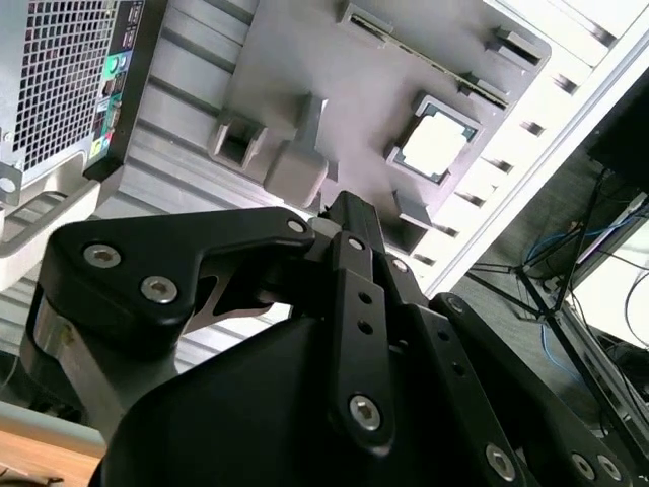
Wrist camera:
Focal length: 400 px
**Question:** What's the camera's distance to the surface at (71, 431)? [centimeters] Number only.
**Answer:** 85.8

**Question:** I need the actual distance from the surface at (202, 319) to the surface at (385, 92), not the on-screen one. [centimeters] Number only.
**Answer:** 27.8

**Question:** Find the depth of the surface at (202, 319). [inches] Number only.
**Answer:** 3.8

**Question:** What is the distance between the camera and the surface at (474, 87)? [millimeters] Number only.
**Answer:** 295

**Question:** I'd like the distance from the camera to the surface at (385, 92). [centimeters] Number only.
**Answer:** 32.5

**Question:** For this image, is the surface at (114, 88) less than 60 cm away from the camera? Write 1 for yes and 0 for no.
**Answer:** 1

